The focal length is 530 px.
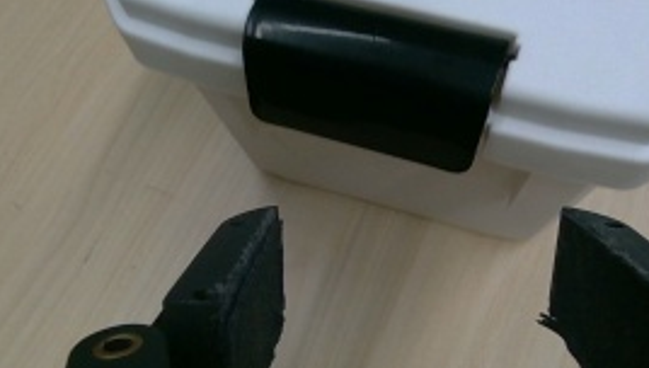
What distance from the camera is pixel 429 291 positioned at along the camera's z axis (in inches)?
9.98

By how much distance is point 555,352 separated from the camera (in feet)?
0.771

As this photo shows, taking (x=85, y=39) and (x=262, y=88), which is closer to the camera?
(x=262, y=88)

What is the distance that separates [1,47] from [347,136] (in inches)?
11.48

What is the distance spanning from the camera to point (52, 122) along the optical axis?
32.0cm

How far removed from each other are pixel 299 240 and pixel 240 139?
6.2cm

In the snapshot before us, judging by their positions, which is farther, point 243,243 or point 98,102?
point 98,102

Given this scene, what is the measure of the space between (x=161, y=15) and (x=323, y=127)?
0.177ft

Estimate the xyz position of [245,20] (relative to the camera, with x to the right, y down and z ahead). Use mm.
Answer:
(-20, -43, 143)

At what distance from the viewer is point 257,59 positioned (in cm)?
14.2

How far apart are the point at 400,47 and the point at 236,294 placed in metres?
0.083

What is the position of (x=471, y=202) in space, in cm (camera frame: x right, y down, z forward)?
(6.3, 0.8, 21.9)

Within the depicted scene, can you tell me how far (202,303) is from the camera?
2.78 inches

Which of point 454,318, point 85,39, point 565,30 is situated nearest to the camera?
point 565,30

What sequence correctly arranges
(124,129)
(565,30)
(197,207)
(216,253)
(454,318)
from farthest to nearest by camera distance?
(124,129) > (197,207) > (454,318) > (565,30) > (216,253)

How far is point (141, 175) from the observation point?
29.9cm

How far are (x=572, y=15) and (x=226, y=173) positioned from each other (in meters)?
0.202

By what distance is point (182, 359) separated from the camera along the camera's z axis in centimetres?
7.2

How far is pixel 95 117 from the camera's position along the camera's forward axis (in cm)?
31.7

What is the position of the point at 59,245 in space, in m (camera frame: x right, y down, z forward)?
(-0.140, 0.033, 0.290)

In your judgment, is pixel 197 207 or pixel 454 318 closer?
pixel 454 318

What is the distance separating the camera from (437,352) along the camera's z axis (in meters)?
0.243

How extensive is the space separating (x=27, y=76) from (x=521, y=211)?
0.297 meters
